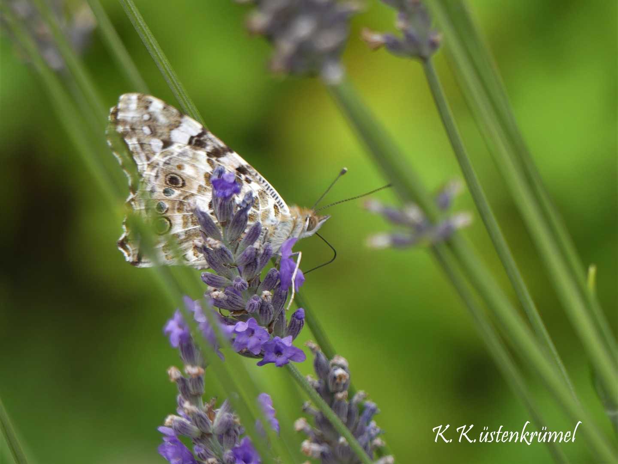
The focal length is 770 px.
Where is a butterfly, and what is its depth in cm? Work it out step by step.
Pixel: (189, 182)
Edges: (109, 121), (280, 244)
Size in pixels = √((280 - 109)² + (244 - 121)²) = 211 px
Actual size ≈ 3.0 cm
Distance from the camera = focal length × actual size / size in pixels = 770 × 3.0 / 211 = 10.9 cm
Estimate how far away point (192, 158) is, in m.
0.112
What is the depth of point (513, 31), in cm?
15.9
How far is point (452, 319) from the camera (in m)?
0.158
